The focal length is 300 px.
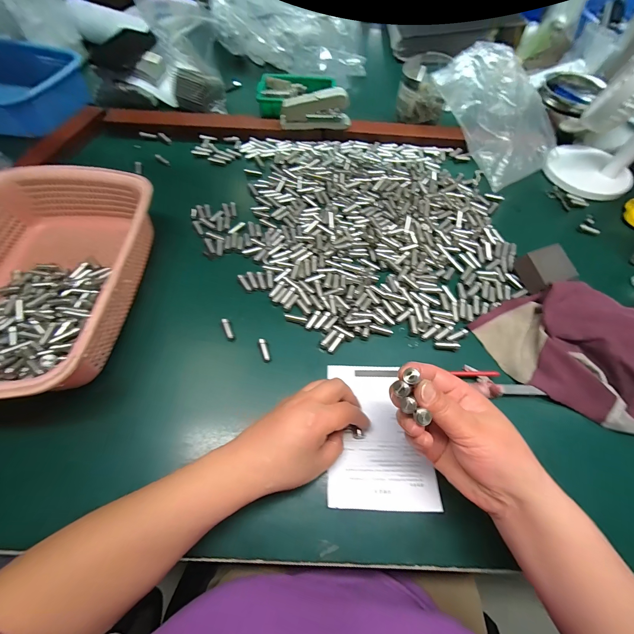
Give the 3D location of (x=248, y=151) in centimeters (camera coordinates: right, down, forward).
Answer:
(-12.6, -30.5, 54.7)

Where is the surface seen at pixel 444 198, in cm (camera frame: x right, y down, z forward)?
(20.5, -19.2, 48.0)

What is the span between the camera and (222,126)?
1.900 ft

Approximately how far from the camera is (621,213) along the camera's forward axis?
504 mm

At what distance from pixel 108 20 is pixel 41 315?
2.877 ft

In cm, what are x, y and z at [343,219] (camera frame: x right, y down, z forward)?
(4.1, -15.0, 45.9)

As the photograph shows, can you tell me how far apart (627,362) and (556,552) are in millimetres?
241

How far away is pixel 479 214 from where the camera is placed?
18.41 inches

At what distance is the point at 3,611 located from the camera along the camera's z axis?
0.611 ft

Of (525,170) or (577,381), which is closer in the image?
(577,381)

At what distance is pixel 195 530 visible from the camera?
0.225 meters

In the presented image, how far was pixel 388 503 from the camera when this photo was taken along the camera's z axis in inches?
10.91

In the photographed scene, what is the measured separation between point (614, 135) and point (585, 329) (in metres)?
0.505

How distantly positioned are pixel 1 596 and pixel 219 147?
0.608m

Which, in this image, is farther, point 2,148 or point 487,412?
point 2,148

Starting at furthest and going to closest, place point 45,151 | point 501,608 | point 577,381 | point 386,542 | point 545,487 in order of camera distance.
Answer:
1. point 45,151
2. point 501,608
3. point 577,381
4. point 386,542
5. point 545,487

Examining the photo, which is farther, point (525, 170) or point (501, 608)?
point (525, 170)

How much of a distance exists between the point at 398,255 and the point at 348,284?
91 millimetres

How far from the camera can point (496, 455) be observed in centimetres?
20.6

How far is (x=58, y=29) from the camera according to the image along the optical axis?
0.649 meters

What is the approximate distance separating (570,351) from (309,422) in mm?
314

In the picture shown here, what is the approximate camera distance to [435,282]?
1.319 feet

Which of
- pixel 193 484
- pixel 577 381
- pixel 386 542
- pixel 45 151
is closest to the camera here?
pixel 193 484
